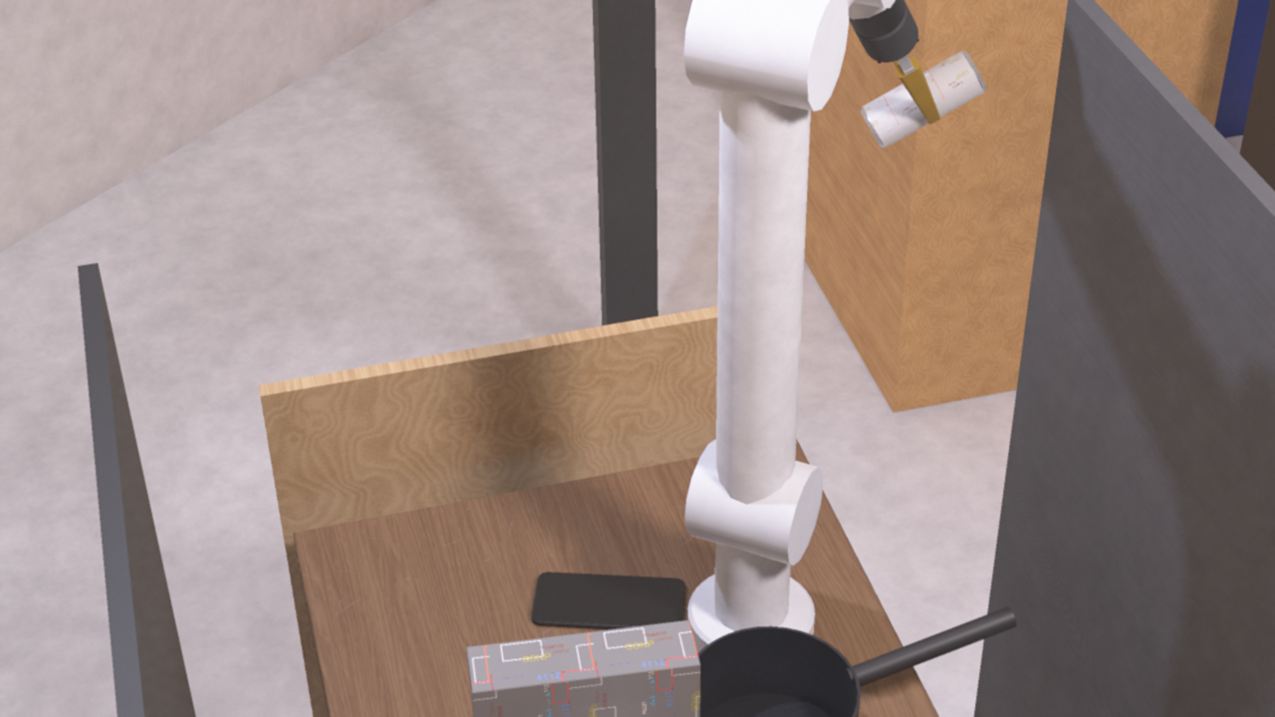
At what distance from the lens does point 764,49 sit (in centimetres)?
165.0

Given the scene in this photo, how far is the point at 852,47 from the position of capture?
3633 mm

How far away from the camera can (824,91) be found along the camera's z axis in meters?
1.698

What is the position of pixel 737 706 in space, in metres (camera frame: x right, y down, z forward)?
(0.101, 0.351, 2.049)

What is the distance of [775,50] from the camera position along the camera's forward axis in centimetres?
164.6

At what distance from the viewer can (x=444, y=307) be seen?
4.044 meters

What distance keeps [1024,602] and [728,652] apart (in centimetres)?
65.8

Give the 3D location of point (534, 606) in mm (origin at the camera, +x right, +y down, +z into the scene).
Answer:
(-110, 264, 2158)

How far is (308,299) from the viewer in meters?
4.071

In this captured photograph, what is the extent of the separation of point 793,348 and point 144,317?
243.2 centimetres

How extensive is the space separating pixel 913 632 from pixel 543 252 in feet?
4.171

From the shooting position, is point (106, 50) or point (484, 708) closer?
point (484, 708)

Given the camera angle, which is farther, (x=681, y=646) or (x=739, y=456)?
(x=739, y=456)

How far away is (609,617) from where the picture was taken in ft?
7.035

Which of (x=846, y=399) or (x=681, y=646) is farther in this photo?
(x=846, y=399)

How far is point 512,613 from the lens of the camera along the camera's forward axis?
85.13 inches

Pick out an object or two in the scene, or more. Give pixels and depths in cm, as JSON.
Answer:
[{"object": "phone", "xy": [606, 600], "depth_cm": 216.4}]

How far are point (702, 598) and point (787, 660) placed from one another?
13.5 centimetres
